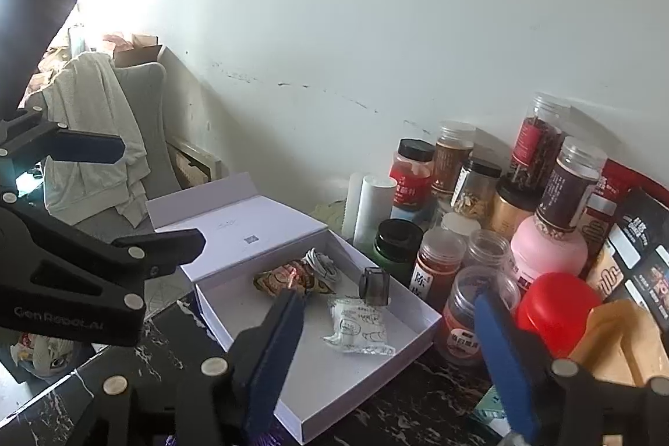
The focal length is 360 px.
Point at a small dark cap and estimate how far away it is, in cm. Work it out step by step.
Pixel: (374, 286)
Endpoints: (374, 266), (374, 306)
Size in the image = 306 − 266 = 40 px
Real size ≈ 5.2 cm
Distance = focal length × real size / size in the image = 360 × 5.2 / 40 = 46.8 cm
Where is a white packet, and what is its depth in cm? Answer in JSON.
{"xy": [356, 326], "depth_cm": 41.0}
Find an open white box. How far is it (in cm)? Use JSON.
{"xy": [367, 388], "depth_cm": 35.9}
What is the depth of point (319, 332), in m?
0.442
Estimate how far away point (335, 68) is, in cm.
65.8
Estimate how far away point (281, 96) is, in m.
0.755
